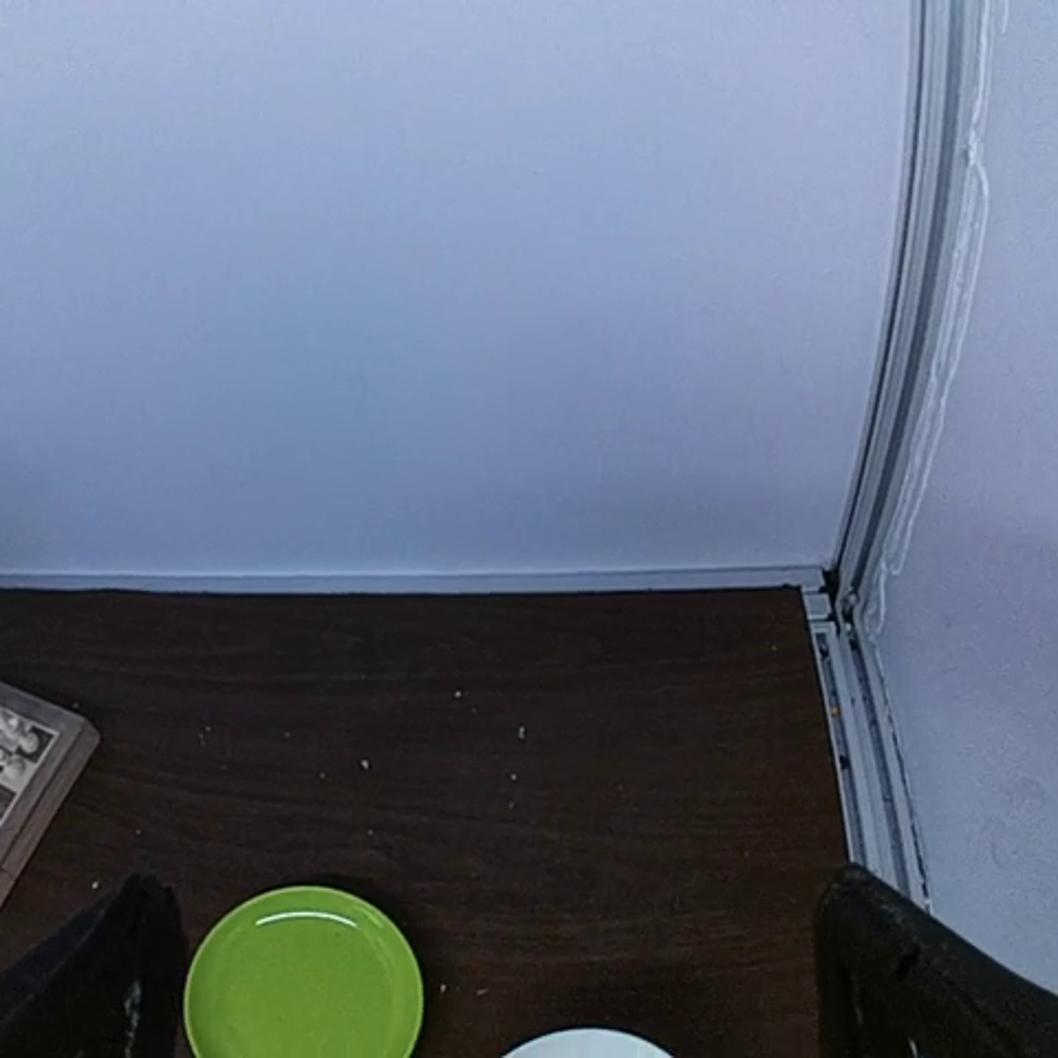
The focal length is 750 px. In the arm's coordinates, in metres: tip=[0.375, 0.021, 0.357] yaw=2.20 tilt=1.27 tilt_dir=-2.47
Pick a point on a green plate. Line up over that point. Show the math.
Green plate: pixel (307, 970)
Going straight down, the gripper lands: below the picture
Offset right in the picture ≈ -0.155 m
Offset up in the picture ≈ 0.082 m
Picture right, in the arm's axes = (cos(yaw), sin(yaw)) = (cos(2.20), sin(2.20)) = (-0.589, 0.808)
Picture up, in the arm's axes = (-sin(yaw), cos(yaw)) = (-0.808, -0.589)
Move = offset right * picture right + offset up * picture up = -0.155 * (-0.589, 0.808) + 0.082 * (-0.808, -0.589) = (0.025, -0.174) m
Goal = tip + move = (0.375, 0.021) + (0.025, -0.174) = (0.400, -0.153) m
Length of the move = sqrt(0.025^2 + (-0.174)^2) = 0.176 m
Lined up before the move (within 0.02 m)? 0.176 >= 0.02, so no
